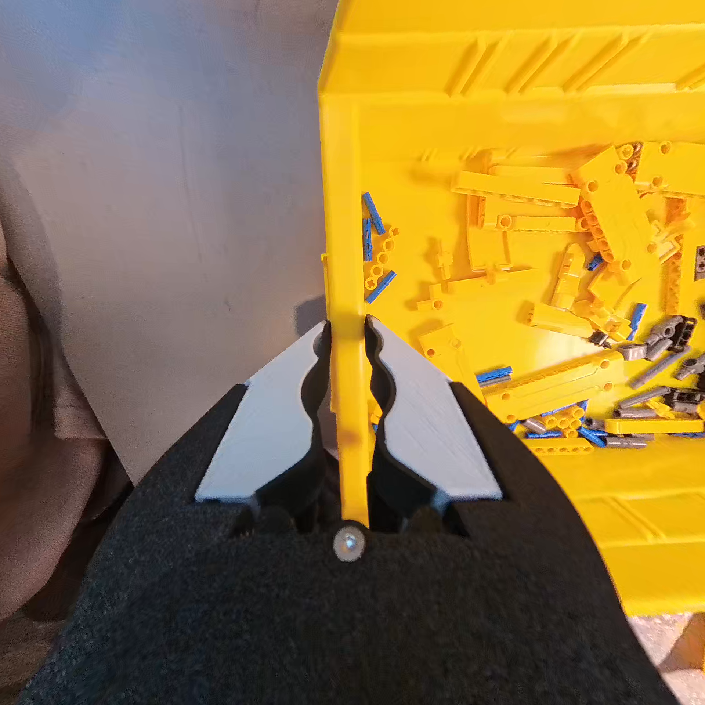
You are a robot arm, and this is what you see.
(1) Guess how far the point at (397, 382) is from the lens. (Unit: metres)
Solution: 0.095
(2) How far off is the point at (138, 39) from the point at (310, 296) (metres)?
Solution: 0.160
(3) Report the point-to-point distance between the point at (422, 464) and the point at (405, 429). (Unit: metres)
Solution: 0.011
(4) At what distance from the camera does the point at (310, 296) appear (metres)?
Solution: 0.189
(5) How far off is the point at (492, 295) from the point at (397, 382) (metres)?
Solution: 0.123
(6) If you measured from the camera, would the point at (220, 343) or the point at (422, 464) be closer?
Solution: point at (422, 464)
